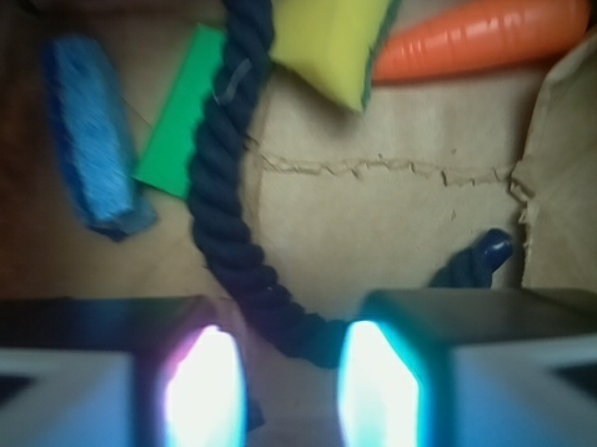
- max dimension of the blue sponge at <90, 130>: 7.7 cm
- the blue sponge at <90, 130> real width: 2.6 cm
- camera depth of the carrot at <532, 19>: 13.8 cm
